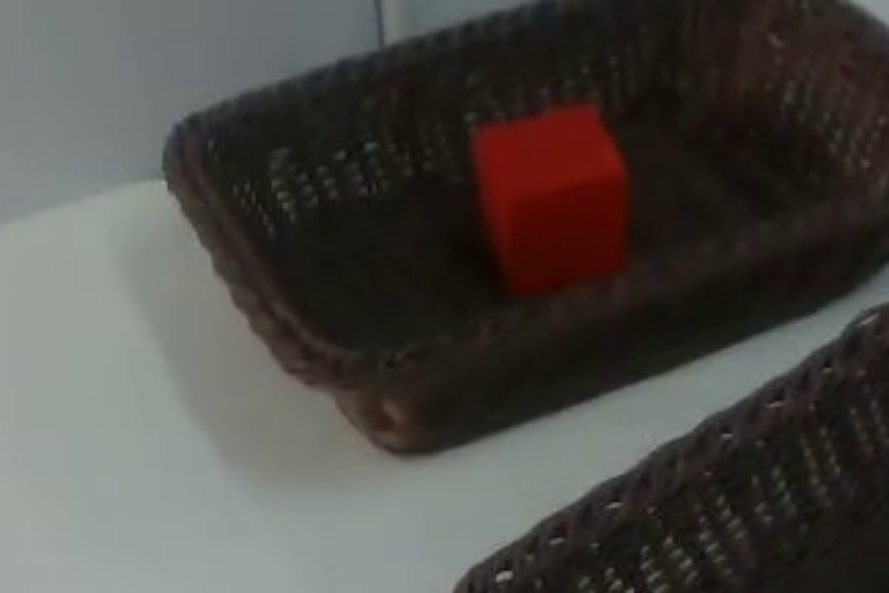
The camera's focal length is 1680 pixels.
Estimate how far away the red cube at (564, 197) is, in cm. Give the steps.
Actual size: about 5.6 cm
Opposite edges: (484, 217), (628, 182)
Size in the image = sqrt((628 - 484)^2 + (217 - 182)^2) = 148 px
Depth = focal length * actual size / size in the image = 1680 * 5.6 / 148 = 63.6 cm
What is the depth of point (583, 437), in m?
0.638
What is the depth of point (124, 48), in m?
0.740
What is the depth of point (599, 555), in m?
0.527
